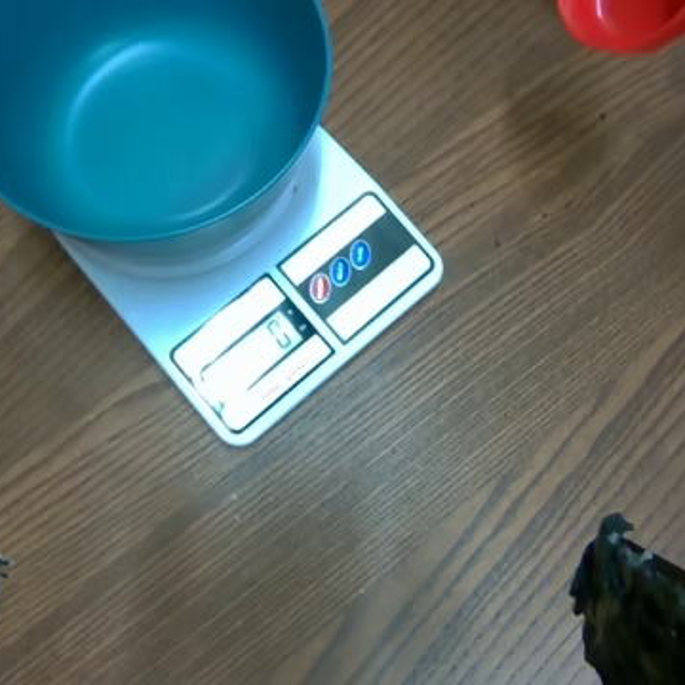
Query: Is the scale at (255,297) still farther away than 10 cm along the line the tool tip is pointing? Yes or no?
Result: Yes.
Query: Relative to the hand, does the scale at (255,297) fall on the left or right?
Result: Left.
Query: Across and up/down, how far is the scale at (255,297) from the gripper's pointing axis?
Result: Left by 2.0 cm, down by 5.0 cm.
